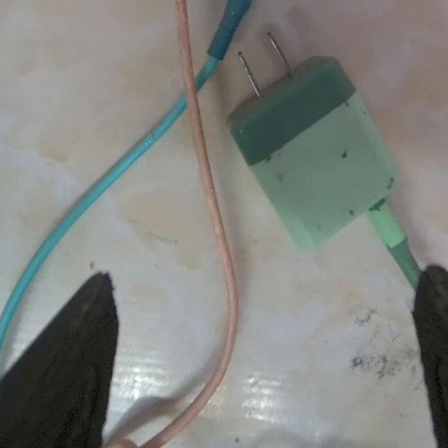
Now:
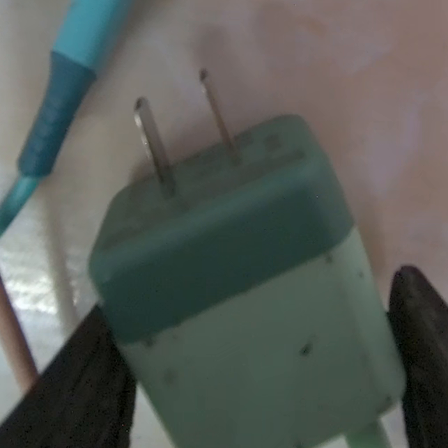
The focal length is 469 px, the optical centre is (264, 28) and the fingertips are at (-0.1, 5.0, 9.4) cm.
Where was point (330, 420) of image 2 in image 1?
[362, 194]
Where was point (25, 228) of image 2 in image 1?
[208, 92]
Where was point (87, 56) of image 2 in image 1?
out of view
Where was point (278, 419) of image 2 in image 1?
[334, 194]
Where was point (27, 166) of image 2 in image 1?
[213, 52]
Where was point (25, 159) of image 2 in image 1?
[212, 49]
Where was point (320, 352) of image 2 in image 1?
[351, 155]
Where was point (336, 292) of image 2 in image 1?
[354, 122]
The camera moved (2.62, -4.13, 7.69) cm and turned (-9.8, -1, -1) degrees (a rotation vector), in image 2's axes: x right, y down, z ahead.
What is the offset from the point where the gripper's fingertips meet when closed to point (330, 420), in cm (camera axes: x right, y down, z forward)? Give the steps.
In image 1: (362, 194)
Lens distortion: small
Corrected for the turn = (362, 194) rotated by (9.8, 1, 1) degrees = (364, 110)
Disparity in y = 110 - 420 = -310 px
Pixels from centre = 110 - 28 = 82 px
Depth = (focal length · move down - pixels from centre · move ahead) / disparity = (469 · (-4.13) - 82 · 7.69) / (-310) = (-1936.97 - 630.58) / (-310) = -2567.55 / (-310) = 8.3 cm
Right of the camera ≈ 1.2 cm
Down from the camera ≈ 6.5 cm
From the fingertips = (right, down, depth) - fingertips = (1.2, 6.5, 8.3) - (-0.1, 5.0, 9.4) = (1.3, 1.5, -1.1) cm
Between the fingers? yes
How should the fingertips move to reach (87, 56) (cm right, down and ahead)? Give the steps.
In image 1: out of view, so can't triangulate
Estimated depth ≈ 7.4 cm
Right of the camera = (x - centre x) · depth / focal length = (87 - 264) · 7.4 / 469 = -2.8 cm
Down from the camera = (y - centre y) · depth / focal length = (56 - 28) · 7.4 / 469 = 0.4 cm
From the fingertips = (right, down, depth) - fingertips = (-2.8, 0.4, 7.4) - (-0.1, 5.0, 9.4) = (-2.7, -4.6, -2.0) cm
Between the fingers? no
